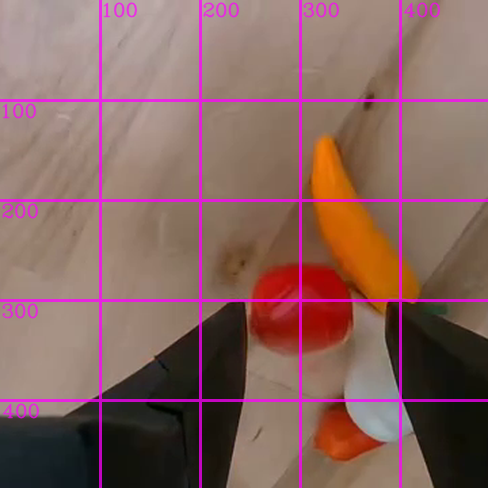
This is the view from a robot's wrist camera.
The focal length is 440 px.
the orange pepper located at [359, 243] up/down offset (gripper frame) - Up by 18 millimetres.
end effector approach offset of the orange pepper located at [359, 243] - 11 millimetres.
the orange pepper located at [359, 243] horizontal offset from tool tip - Right by 12 millimetres.
